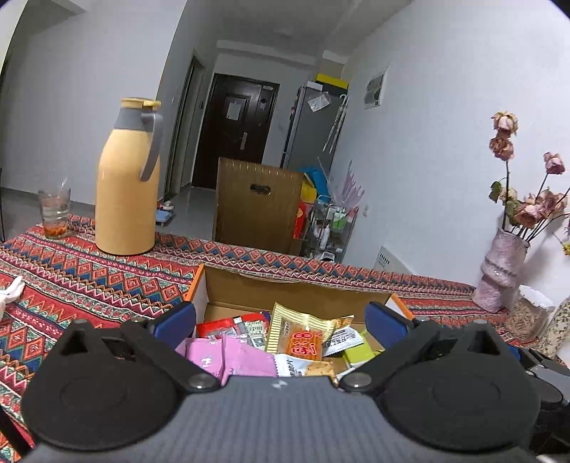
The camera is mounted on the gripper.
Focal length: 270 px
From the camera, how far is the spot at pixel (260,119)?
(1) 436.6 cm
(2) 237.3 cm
(1)
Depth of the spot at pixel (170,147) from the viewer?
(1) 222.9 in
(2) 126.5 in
(2)
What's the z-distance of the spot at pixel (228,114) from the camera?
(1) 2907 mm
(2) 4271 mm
(2)
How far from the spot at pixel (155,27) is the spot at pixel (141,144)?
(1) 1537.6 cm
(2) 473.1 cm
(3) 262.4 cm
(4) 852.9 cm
(3)
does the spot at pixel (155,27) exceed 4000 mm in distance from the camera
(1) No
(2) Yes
(1)
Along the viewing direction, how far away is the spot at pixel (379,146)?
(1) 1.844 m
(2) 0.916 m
(1)
